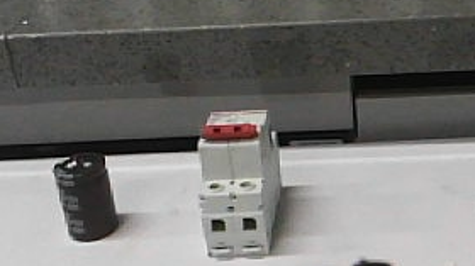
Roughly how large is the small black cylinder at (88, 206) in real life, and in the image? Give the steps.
Physical size ~ 5.3 cm
Endpoints: (76, 154), (96, 240)
Size in pixels = sqrt((96 - 76)**2 + (240 - 154)**2) = 88 px
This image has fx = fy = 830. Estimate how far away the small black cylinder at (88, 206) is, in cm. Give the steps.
Depth = focal length * physical size / size in pixels = 830 * 5.3 / 88 = 50.0 cm
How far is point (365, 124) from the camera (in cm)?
59.8
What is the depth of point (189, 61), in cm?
56.3
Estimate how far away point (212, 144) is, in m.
0.465
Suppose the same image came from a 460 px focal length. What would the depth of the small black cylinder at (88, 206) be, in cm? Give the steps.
Depth = focal length * physical size / size in pixels = 460 * 5.3 / 88 = 27.7 cm
